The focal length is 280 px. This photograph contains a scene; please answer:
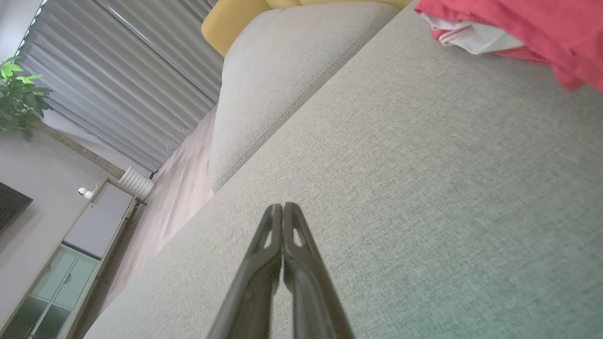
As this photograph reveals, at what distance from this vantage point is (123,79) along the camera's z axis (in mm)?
3265

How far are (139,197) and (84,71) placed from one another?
1.684 m

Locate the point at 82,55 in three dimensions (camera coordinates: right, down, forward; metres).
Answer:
(-2.537, -1.339, 3.051)

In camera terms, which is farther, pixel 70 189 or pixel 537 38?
pixel 70 189

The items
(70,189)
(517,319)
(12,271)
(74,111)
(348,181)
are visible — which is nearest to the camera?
(517,319)

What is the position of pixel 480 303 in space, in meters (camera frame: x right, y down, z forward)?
(0.078, 0.058, 0.120)

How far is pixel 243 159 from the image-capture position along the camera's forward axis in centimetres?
60.0

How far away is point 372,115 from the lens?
25.1cm

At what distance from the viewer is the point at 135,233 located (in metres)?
2.487

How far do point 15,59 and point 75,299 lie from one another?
2.960 metres

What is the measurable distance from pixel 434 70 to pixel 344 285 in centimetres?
18.3

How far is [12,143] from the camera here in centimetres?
246.5

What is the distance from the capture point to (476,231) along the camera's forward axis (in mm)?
138

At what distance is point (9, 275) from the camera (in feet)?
5.713

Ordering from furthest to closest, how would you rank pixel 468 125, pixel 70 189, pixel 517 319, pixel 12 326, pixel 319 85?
pixel 70 189 → pixel 12 326 → pixel 319 85 → pixel 468 125 → pixel 517 319

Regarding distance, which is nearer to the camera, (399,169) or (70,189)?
(399,169)

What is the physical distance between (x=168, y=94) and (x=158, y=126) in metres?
0.460

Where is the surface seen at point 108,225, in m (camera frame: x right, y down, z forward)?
(-1.743, 0.505, 2.324)

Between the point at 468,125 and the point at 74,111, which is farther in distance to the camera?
the point at 74,111

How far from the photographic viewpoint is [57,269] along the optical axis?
69.10 inches

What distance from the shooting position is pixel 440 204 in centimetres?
15.8

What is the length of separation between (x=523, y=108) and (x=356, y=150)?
0.107 metres

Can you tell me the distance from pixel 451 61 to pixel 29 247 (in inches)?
117.89
